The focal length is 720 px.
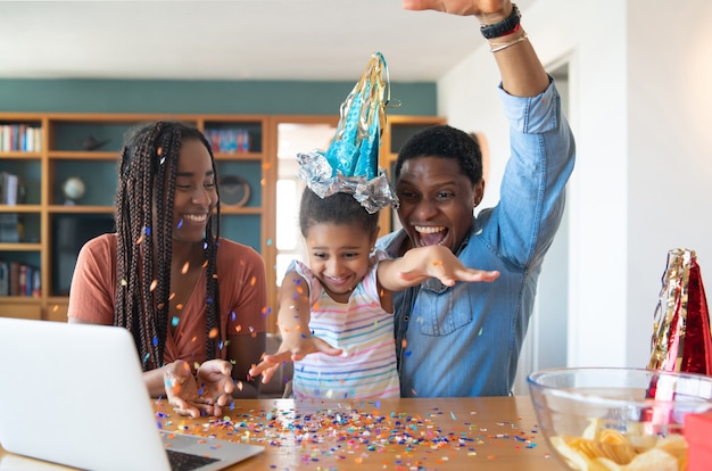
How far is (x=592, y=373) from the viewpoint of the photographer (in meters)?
1.18

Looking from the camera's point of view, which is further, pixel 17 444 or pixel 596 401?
pixel 17 444

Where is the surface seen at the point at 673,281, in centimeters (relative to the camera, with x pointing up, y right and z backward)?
(-8, 56, -127)

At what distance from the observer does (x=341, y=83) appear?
7.58 m

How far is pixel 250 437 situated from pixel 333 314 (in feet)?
1.83

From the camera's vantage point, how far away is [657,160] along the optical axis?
3650 mm

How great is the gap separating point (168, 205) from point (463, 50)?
469 centimetres

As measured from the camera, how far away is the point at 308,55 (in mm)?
6434

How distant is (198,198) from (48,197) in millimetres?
5872

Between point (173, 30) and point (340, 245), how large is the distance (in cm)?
434

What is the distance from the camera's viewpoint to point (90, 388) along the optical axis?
1.08 meters

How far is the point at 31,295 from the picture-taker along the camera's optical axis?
7.23 metres

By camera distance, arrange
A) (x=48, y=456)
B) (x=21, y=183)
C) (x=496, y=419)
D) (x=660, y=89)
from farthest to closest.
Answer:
1. (x=21, y=183)
2. (x=660, y=89)
3. (x=496, y=419)
4. (x=48, y=456)

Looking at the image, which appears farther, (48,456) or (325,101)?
(325,101)

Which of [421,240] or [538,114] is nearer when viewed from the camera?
[538,114]

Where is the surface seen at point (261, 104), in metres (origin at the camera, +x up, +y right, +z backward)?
(1.38, -1.00, -7.55)

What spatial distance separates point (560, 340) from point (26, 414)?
4432 mm

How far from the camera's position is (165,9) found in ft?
16.6

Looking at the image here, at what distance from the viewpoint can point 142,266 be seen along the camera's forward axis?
2.01 metres

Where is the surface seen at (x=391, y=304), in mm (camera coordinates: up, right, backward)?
(-184, 96, -1926)

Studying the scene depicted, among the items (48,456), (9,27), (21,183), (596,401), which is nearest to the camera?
(596,401)

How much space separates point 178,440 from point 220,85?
660 centimetres

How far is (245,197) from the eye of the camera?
7473mm
